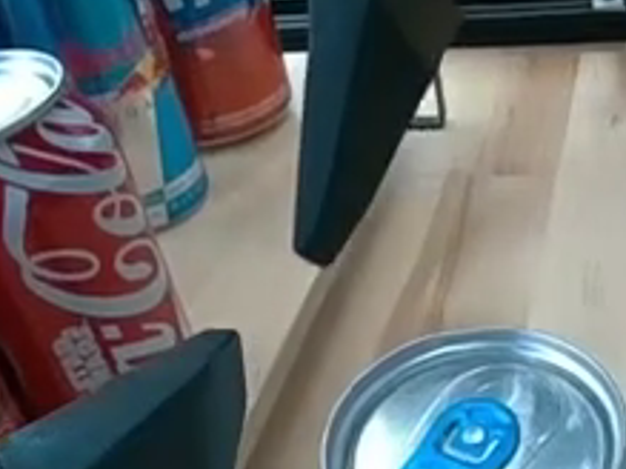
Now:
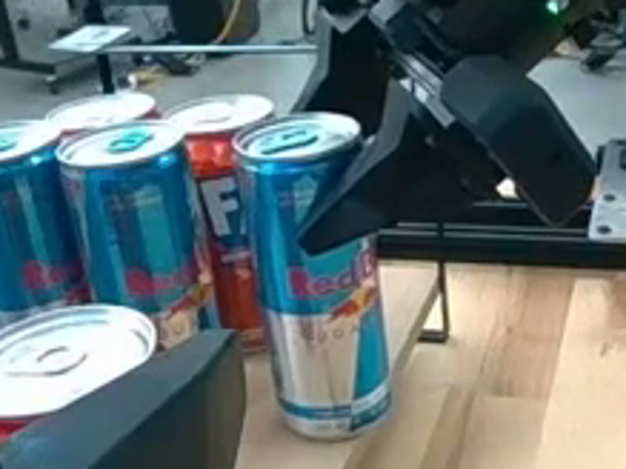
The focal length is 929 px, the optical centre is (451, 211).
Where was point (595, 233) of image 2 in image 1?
[599, 1]
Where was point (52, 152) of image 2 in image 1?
out of view
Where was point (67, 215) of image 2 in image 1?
out of view
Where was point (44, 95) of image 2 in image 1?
out of view
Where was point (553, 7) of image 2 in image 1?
moved
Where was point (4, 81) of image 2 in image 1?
out of view
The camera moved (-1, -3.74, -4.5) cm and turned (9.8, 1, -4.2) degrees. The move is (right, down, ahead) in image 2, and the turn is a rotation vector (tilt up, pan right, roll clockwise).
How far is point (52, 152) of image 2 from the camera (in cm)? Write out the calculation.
Same point in image 1: out of view, so can't triangulate
Estimated depth ~ 39.1 cm
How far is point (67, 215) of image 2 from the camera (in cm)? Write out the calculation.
Same point in image 1: out of view, so can't triangulate
Estimated depth ~ 39.8 cm
